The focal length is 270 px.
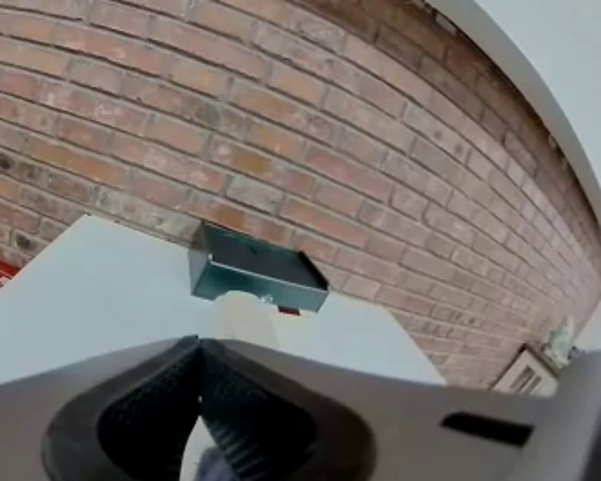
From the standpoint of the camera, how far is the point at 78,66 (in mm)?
326

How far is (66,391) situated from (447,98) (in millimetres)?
789

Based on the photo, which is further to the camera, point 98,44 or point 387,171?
point 387,171

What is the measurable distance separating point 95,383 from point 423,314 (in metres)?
0.956

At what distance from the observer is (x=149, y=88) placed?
15.58 inches

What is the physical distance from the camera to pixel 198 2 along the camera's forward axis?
36.3 centimetres

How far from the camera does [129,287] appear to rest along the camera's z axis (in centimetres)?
35.9

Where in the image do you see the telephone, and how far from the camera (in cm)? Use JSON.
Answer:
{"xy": [247, 316], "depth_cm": 31.8}

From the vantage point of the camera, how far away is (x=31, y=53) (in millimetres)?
274

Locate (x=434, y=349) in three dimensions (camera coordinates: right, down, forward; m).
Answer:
(0.494, 0.387, 1.004)

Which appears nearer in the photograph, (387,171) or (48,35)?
(48,35)

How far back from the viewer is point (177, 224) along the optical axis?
520 millimetres

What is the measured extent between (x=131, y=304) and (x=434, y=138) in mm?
713

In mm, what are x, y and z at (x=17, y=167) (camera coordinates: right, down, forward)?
(-567, -139, 349)

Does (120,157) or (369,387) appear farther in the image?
(120,157)

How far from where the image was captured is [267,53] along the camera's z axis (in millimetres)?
445

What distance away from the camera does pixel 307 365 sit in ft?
0.320

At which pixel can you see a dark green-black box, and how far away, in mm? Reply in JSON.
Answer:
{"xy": [255, 265], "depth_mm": 476}

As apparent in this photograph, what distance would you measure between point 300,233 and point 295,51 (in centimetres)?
37.3
